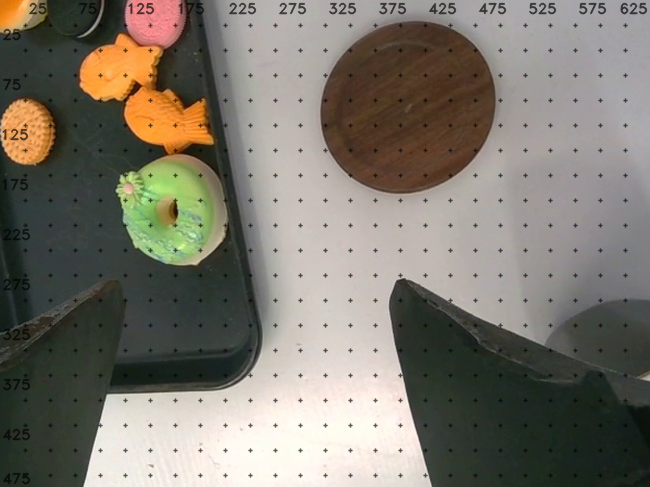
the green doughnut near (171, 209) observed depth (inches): 12
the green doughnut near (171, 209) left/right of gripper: left
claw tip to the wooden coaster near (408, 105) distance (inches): 6
